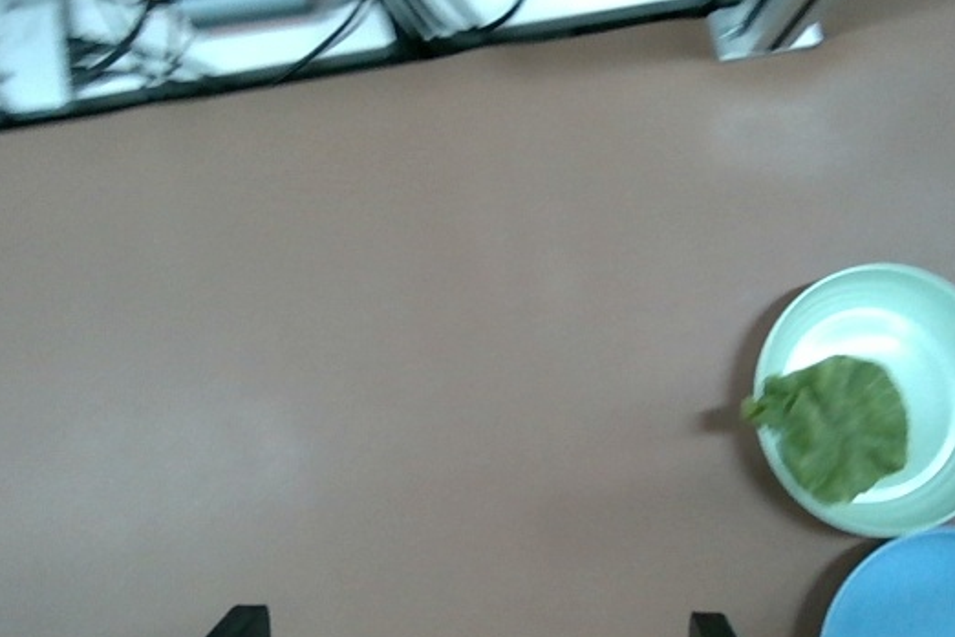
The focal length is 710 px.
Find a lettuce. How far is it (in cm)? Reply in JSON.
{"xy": [835, 410], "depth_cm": 52.4}
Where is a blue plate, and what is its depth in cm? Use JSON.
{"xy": [948, 636], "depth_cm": 52.1}
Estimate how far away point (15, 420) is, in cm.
49.4
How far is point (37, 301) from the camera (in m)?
0.502
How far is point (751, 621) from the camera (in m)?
0.520
